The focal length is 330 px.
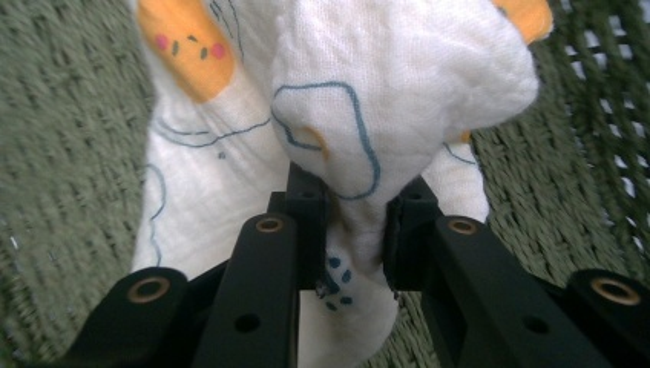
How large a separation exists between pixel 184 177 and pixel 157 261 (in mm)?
34

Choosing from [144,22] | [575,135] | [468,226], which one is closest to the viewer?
[468,226]

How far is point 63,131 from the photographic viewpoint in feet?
0.456

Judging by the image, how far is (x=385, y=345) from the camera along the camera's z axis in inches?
5.89

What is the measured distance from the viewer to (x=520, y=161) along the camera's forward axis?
14.1cm

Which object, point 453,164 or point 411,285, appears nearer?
point 411,285

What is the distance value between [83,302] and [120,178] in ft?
0.187

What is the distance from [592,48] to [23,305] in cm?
25.0

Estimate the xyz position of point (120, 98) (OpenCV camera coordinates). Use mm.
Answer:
(-86, -36, 138)

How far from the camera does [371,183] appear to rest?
8.5 centimetres

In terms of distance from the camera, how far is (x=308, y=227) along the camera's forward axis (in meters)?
0.084

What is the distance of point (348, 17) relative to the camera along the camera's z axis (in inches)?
2.97

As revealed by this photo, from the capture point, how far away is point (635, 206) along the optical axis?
5.17 inches

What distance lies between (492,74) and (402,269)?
0.054 m

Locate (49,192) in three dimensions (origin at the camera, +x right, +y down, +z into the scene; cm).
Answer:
(-11.7, 0.3, 14.1)

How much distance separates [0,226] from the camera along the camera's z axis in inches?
5.55

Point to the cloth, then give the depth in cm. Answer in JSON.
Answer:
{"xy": [399, 85], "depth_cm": 7.4}

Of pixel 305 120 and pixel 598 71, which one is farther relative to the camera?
pixel 598 71
